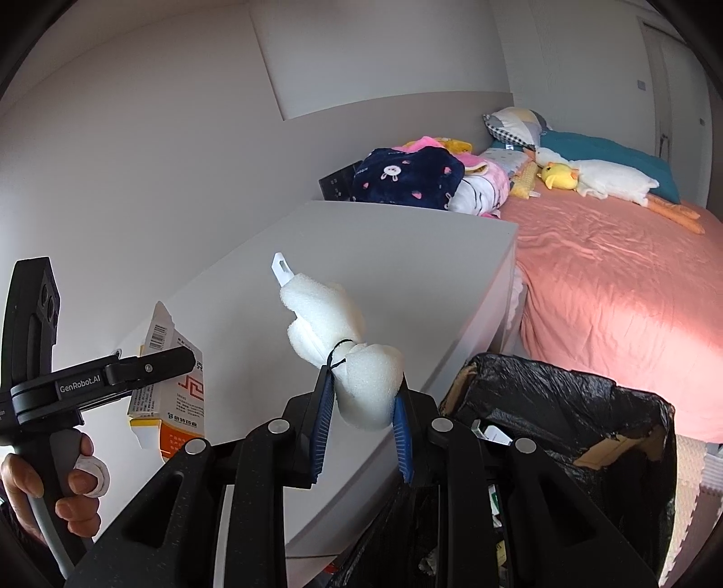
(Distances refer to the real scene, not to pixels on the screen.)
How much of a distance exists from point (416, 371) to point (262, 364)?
0.159 metres

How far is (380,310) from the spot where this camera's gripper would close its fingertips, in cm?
17.0

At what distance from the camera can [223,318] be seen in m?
0.359

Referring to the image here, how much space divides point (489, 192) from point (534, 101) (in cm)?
215.4

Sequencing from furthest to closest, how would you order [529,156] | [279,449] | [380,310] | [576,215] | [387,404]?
[529,156]
[576,215]
[380,310]
[387,404]
[279,449]

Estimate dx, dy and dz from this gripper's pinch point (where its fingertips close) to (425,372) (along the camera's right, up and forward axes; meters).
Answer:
(0.053, -0.021, 0.097)

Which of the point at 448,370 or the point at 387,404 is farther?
the point at 448,370

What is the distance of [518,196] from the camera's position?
1.020 m

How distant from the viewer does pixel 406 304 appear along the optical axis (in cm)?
29.4

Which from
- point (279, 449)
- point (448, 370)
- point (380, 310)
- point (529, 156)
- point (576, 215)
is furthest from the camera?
point (529, 156)

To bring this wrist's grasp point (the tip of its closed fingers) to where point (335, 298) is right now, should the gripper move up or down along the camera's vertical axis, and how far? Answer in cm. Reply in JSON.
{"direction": "up", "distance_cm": 4.0}

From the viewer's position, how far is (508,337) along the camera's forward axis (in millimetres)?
618

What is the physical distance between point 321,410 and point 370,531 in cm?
21.3

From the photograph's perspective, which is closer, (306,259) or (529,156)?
(306,259)

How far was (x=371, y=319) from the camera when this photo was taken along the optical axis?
0.289m

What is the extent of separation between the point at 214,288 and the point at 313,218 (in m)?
0.247

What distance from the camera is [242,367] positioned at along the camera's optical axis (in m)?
0.277

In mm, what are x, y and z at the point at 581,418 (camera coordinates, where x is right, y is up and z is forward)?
(280, -144, 248)

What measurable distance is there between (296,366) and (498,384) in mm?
245

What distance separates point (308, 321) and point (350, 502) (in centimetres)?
15.7

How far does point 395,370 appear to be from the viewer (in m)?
0.105

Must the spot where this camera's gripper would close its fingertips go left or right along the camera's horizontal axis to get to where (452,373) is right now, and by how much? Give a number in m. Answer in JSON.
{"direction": "right", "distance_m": 0.096}

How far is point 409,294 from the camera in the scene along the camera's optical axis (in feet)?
1.003

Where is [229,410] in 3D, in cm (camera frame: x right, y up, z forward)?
(-13.1, -10.4, 23.8)

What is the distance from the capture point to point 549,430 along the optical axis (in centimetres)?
30.0

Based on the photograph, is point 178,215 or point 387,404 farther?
point 178,215

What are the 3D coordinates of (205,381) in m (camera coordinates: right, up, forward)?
(-0.180, -0.089, 0.274)
